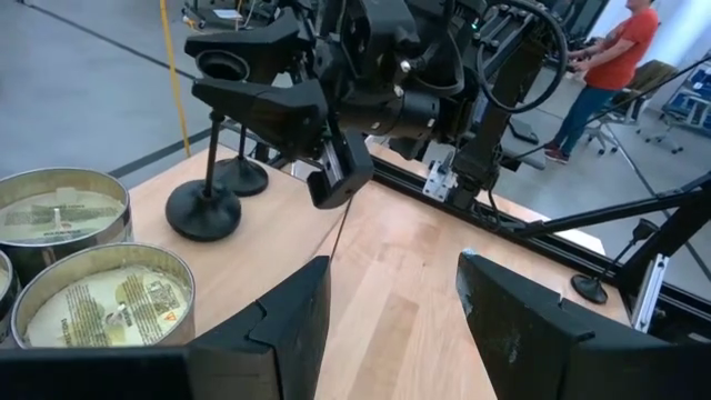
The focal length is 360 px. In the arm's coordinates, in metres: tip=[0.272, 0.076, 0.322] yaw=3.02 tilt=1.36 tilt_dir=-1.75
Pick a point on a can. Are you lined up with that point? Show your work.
Can: at (109, 299)
Where the gripper would land if lowered straight down: below the picture
Gap right in the picture ≈ -0.123 m
Gap up in the picture ≈ 0.055 m
Picture right, in the arm's axes = (cos(yaw), sin(yaw)) = (cos(3.02), sin(3.02)) = (-0.993, 0.121)
Picture up, in the arm's axes = (-sin(yaw), cos(yaw)) = (-0.121, -0.993)
Move = gap right × picture right + gap up × picture up = -0.123 × (-0.993, 0.121) + 0.055 × (-0.121, -0.993) = (0.115, -0.069) m
Goal = tip + move = (0.272, 0.076) + (0.115, -0.069) = (0.387, 0.007) m
Distance to move = √(0.115² + (-0.069)²) = 0.134 m
Lined up (within 0.02 m)? 0.134 ≥ 0.02, so no
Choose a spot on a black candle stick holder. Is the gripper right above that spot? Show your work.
Black candle stick holder: at (203, 207)
Where the gripper would land if lowered straight down: below the picture
Gap right in the picture ≈ -0.123 m
Gap up in the picture ≈ 0.205 m
Picture right, in the arm's axes = (cos(yaw), sin(yaw)) = (cos(3.02), sin(3.02)) = (-0.993, 0.121)
Picture up, in the arm's axes = (-sin(yaw), cos(yaw)) = (-0.121, -0.993)
Move = gap right × picture right + gap up × picture up = -0.123 × (-0.993, 0.121) + 0.205 × (-0.121, -0.993) = (0.097, -0.218) m
Goal = tip + move = (0.272, 0.076) + (0.097, -0.218) = (0.369, -0.142) m
Distance to move = √(0.097² + (-0.218)²) = 0.239 m
Lined up (within 0.02 m)? 0.239 ≥ 0.02, so no
